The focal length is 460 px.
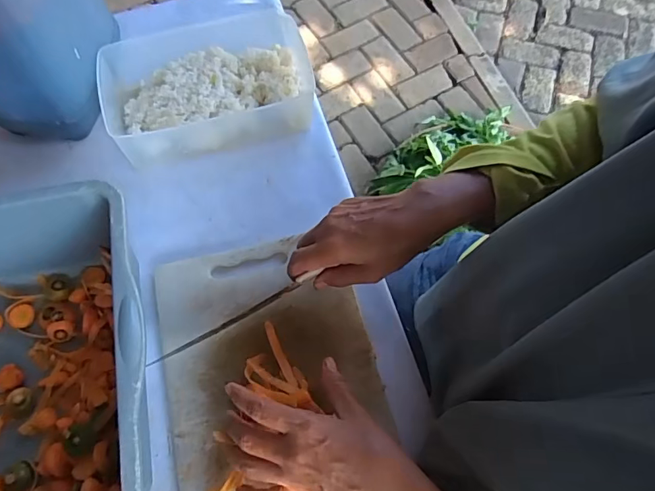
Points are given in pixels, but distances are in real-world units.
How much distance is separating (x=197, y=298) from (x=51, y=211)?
0.149m

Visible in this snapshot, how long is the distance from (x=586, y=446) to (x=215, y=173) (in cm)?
42.3

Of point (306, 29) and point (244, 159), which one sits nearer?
point (244, 159)

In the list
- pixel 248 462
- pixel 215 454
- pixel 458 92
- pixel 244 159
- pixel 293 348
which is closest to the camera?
pixel 248 462

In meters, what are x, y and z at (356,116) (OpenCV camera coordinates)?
(0.084, -0.408, 1.500)

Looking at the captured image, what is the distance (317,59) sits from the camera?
1.590 metres

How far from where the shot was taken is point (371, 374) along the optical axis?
0.416m

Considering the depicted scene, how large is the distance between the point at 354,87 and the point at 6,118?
121.4 cm

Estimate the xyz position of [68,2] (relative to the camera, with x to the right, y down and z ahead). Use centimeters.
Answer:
(-25.5, -23.6, 44.0)

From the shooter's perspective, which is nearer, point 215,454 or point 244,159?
point 215,454

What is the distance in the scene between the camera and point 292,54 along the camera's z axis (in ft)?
1.813

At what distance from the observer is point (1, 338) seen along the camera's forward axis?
417 mm

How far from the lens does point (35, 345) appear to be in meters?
0.411

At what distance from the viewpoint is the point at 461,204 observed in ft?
1.212

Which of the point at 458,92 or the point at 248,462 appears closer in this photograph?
the point at 248,462

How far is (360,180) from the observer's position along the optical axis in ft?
4.628

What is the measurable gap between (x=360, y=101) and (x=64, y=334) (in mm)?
1288

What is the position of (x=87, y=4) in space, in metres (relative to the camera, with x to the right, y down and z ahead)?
(-0.256, -0.255, 0.479)

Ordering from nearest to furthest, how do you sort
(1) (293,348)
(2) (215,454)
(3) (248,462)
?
(3) (248,462)
(2) (215,454)
(1) (293,348)

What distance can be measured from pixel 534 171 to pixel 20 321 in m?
0.474

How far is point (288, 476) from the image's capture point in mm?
325

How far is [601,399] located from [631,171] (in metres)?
0.110

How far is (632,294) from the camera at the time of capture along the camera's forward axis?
0.724ft
